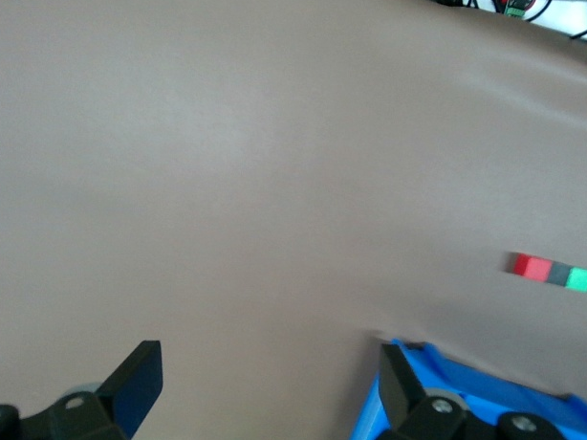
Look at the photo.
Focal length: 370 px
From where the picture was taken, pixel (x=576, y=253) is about 60.2 centimetres away.
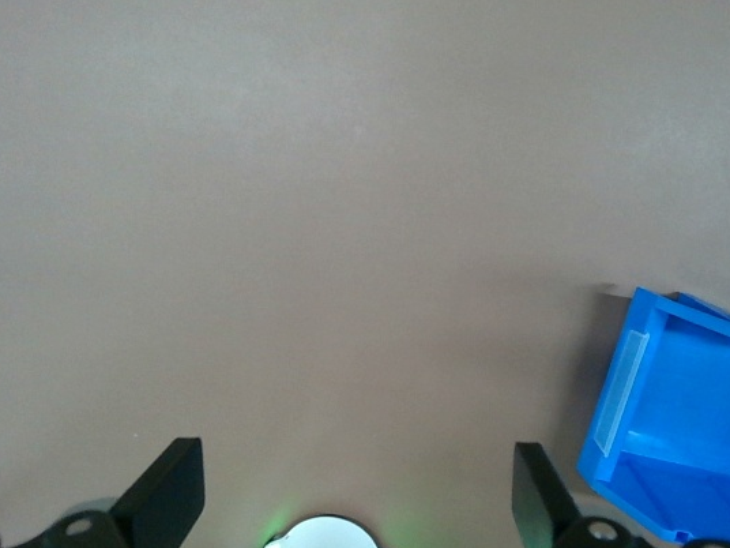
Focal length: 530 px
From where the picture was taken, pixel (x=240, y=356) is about 69.6 centimetres away.
